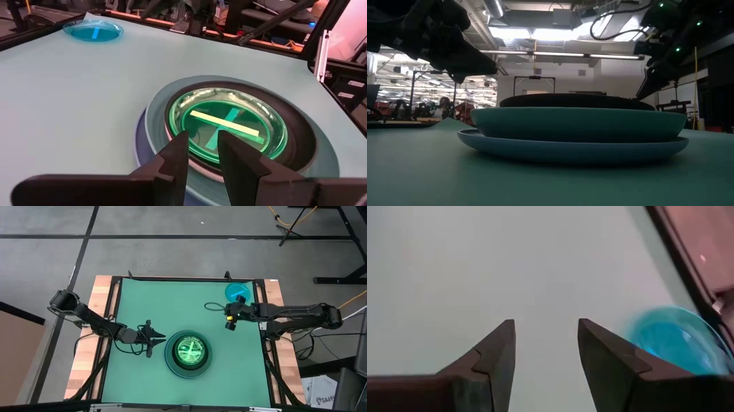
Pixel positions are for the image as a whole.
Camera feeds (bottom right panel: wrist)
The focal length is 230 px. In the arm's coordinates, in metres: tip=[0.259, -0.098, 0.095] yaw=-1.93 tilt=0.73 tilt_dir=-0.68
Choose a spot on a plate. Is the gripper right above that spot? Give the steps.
Plate: at (673, 341)
Going straight down, the gripper lands at: (503, 353)
Error right in the image ≈ 0.214 m
Error up in the image ≈ 0.022 m
Image right, in the arm's axes = (cos(yaw), sin(yaw)) = (cos(-1.93), sin(-1.93)) = (-0.352, -0.936)
Image up, in the arm's axes = (-sin(yaw), cos(yaw)) = (0.936, -0.352)
Move = error right × image right + error up × image up = 0.214 × (-0.352, -0.936) + 0.022 × (0.936, -0.352) = (-0.055, -0.208) m
Target = tip + move = (0.259, -0.098) + (-0.055, -0.208) = (0.204, -0.306) m
Distance to move = √((-0.055)² + (-0.208)²) = 0.215 m
Lined up (within 0.02 m)? 0.215 ≥ 0.02, so no
